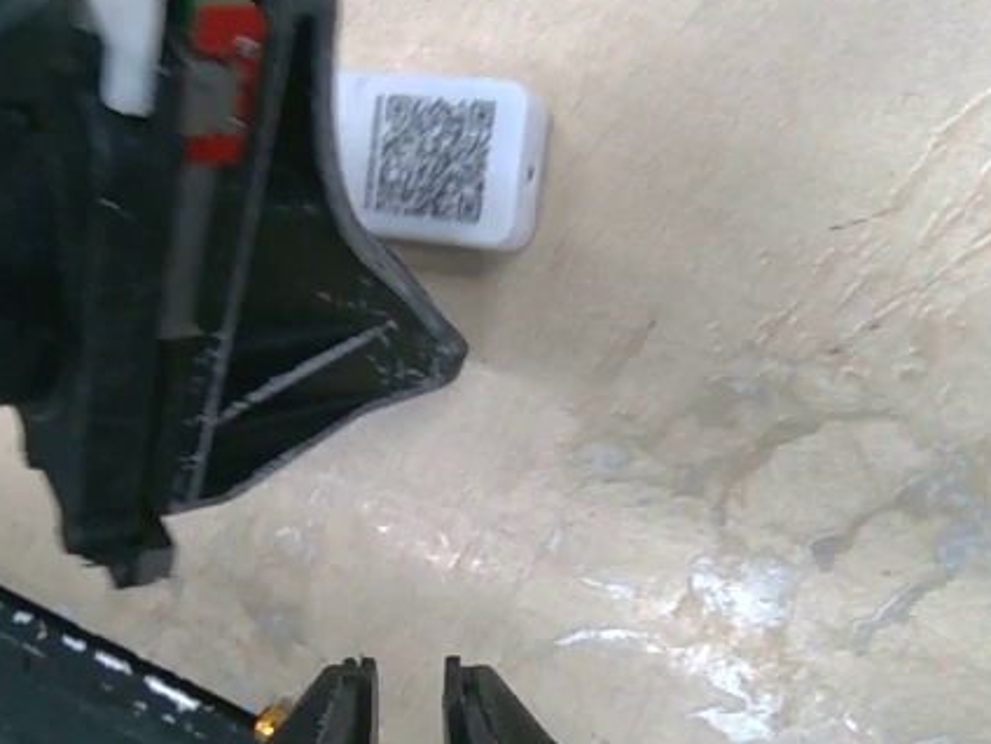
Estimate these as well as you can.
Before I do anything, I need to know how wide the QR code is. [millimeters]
26 millimeters
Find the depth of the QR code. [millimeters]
222 millimeters
